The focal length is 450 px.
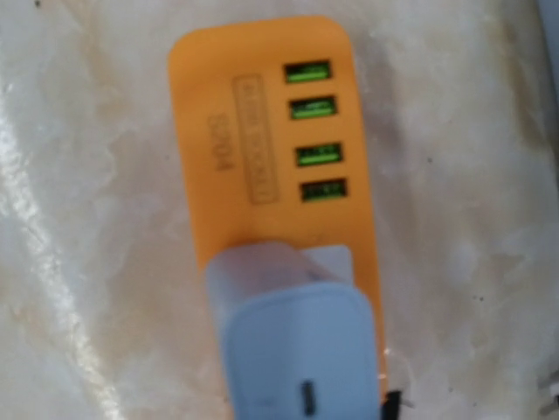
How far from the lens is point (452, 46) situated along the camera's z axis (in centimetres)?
14.4

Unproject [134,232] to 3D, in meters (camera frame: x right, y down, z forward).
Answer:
(-0.047, 0.007, 0.146)

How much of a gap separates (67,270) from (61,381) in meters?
0.044

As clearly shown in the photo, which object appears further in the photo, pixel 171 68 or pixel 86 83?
pixel 86 83

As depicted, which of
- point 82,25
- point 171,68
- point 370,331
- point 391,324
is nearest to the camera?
point 370,331

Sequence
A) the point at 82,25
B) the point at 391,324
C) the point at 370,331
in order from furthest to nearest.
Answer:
the point at 391,324, the point at 82,25, the point at 370,331

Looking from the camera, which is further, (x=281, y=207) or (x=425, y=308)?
(x=425, y=308)

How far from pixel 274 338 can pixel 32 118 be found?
0.116m

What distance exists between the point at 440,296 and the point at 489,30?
0.098m

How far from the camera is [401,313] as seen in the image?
0.157 metres

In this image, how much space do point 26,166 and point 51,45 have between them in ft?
0.138

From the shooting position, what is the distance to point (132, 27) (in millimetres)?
136

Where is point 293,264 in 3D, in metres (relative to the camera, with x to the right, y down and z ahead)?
(0.004, 0.011, 0.088)

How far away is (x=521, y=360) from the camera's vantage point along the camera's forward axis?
16.4cm

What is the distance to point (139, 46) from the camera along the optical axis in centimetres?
13.7

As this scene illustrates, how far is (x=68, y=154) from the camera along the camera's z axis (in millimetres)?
141

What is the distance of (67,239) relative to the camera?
144mm

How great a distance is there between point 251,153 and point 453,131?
7.8 cm

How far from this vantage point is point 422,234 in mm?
153

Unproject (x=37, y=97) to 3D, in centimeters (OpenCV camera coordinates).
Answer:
(-8.0, -3.8, 13.7)

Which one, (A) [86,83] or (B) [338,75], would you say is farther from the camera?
(A) [86,83]

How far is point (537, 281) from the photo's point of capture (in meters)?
0.159
